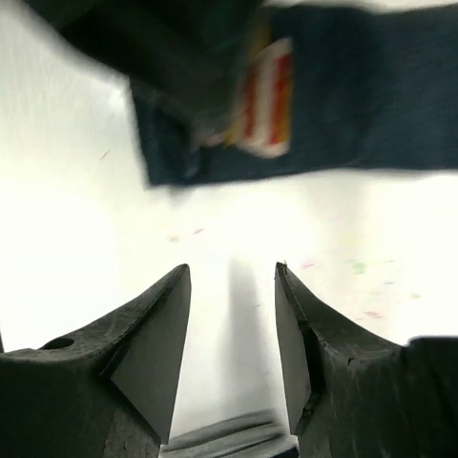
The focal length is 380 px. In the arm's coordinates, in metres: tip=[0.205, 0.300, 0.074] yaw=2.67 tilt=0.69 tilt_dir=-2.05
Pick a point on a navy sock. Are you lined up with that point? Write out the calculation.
Navy sock: at (390, 96)
Going straight down, the gripper lands at: (235, 239)
Gap right in the image ≈ 0.076 m
Gap up in the image ≈ 0.075 m
Image right, in the arm's axes = (cos(yaw), sin(yaw)) = (cos(2.67), sin(2.67)) = (-0.891, 0.454)
Image up, in the arm's axes = (-sin(yaw), cos(yaw)) = (-0.454, -0.891)
Move = gap right · image right + gap up · image up = 0.076 · (-0.891, 0.454) + 0.075 · (-0.454, -0.891) = (-0.102, -0.032) m
Target = tip + move = (0.205, 0.300) + (-0.102, -0.032) = (0.103, 0.268) m
Length of the move = √((-0.102)² + (-0.032)²) = 0.107 m
Lined up (within 0.02 m)? 0.107 ≥ 0.02, so no
